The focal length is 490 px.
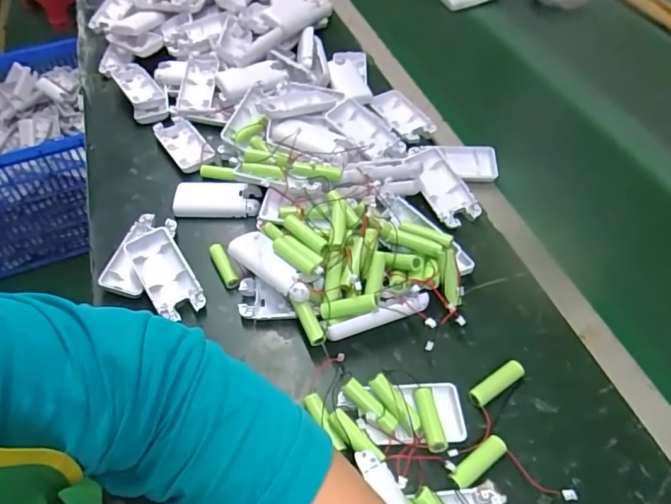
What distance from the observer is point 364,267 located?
447 millimetres

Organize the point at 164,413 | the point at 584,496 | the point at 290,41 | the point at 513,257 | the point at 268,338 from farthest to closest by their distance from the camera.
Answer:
the point at 290,41 > the point at 513,257 > the point at 268,338 > the point at 584,496 > the point at 164,413

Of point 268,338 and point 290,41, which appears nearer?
point 268,338

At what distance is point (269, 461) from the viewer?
27.4cm

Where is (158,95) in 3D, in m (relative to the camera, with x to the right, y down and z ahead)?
(-0.234, -0.207, 0.624)

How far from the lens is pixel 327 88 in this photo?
0.609 m

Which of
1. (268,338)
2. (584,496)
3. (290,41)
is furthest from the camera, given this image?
(290,41)

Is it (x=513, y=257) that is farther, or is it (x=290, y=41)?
(x=290, y=41)

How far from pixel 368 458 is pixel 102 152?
48.7cm

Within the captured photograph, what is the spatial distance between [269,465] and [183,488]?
0.169 feet

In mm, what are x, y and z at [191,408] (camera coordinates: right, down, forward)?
(-83, 89, 271)

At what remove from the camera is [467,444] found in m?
0.389

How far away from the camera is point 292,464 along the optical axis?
276 millimetres

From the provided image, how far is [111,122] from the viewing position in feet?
2.069

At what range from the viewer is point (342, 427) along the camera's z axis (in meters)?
0.369

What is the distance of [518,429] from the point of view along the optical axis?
39.8cm

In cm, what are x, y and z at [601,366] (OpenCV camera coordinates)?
(22.1, 9.6, 43.1)

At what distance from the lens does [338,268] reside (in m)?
0.443

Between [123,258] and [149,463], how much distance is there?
239mm

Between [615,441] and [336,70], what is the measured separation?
1.717ft

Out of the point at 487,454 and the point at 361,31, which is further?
the point at 361,31

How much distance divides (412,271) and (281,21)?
17.46 inches

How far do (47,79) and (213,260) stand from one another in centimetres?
126.9
